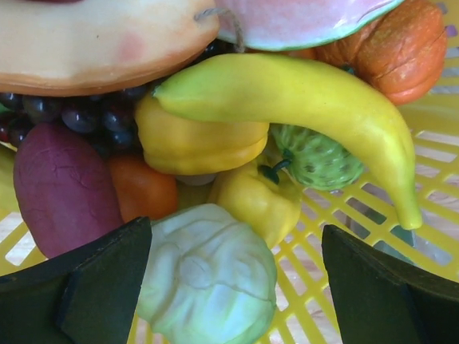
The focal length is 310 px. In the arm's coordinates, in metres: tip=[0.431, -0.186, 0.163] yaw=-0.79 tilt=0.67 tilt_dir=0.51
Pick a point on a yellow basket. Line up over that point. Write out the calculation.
Yellow basket: pixel (441, 184)
Going straight down, the gripper lands at: (211, 186)
Error right in the image ≈ 0.139 m
Error up in the image ≈ 0.013 m
Image right, in the arm's axes = (cos(yaw), sin(yaw)) = (cos(-0.79), sin(-0.79)) = (0.704, -0.710)
Image up, in the arm's axes = (-sin(yaw), cos(yaw)) = (0.710, 0.704)
Move = error right · image right + error up · image up = 0.139 · (0.704, -0.710) + 0.013 · (0.710, 0.704) = (0.107, -0.090) m
New position = tip + move = (0.431, -0.186) + (0.107, -0.090) = (0.538, -0.276) m
Distance to move = √(0.107² + (-0.090)²) = 0.140 m
Already lined up (within 0.02 m)? 0.140 ≥ 0.02, so no
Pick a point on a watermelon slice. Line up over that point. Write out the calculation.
Watermelon slice: pixel (276, 22)
Going straight down, the gripper lands at: (211, 186)
Error right in the image ≈ 0.019 m
Error up in the image ≈ 0.093 m
Image right, in the arm's axes = (cos(yaw), sin(yaw)) = (cos(-0.79), sin(-0.79)) = (0.704, -0.710)
Image up, in the arm's axes = (-sin(yaw), cos(yaw)) = (0.710, 0.704)
Move = error right · image right + error up · image up = 0.019 · (0.704, -0.710) + 0.093 · (0.710, 0.704) = (0.079, 0.052) m
New position = tip + move = (0.431, -0.186) + (0.079, 0.052) = (0.510, -0.134) m
Distance to move = √(0.079² + 0.052²) = 0.095 m
Already lined up (within 0.02 m)? 0.095 ≥ 0.02, so no
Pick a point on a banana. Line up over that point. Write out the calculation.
Banana: pixel (232, 87)
Going straight down, the gripper lands at: (211, 186)
Error right in the image ≈ 0.000 m
Error up in the image ≈ 0.066 m
Image right, in the arm's axes = (cos(yaw), sin(yaw)) = (cos(-0.79), sin(-0.79)) = (0.704, -0.710)
Image up, in the arm's axes = (-sin(yaw), cos(yaw)) = (0.710, 0.704)
Move = error right · image right + error up · image up = 0.000 · (0.704, -0.710) + 0.066 · (0.710, 0.704) = (0.047, 0.046) m
New position = tip + move = (0.431, -0.186) + (0.047, 0.046) = (0.478, -0.140) m
Distance to move = √(0.047² + 0.046²) = 0.066 m
Already lined up (within 0.02 m)? 0.066 ≥ 0.02, so no
